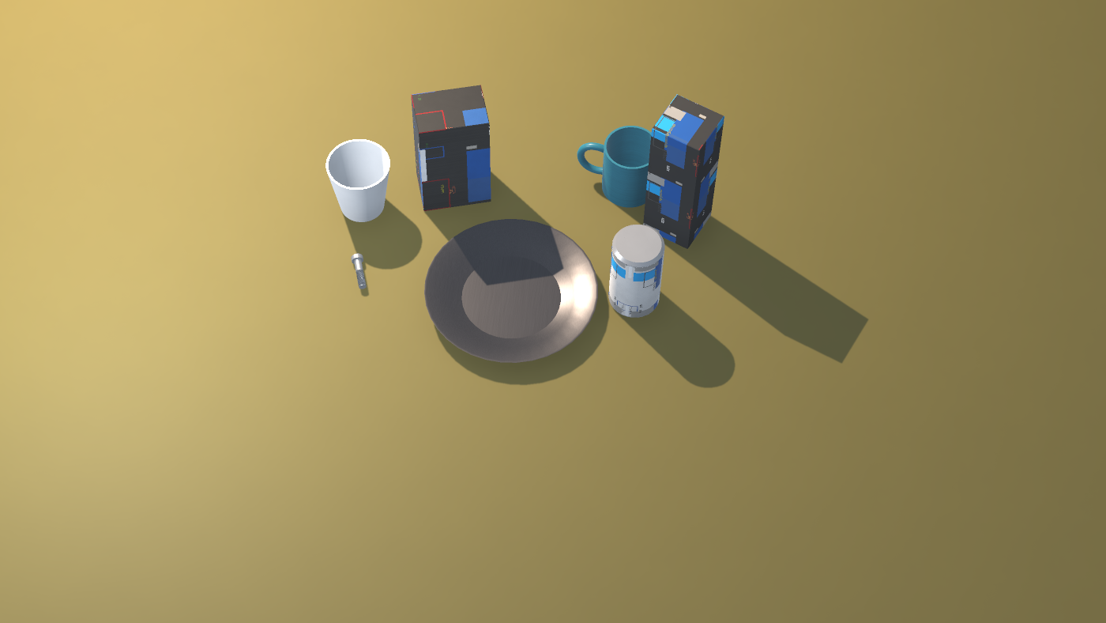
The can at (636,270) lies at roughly 2.4 m from the camera.
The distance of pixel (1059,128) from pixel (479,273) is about 0.8 m.
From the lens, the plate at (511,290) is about 2.6 m away.
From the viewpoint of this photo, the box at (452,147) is 2.5 m away.
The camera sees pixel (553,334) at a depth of 2.5 m.
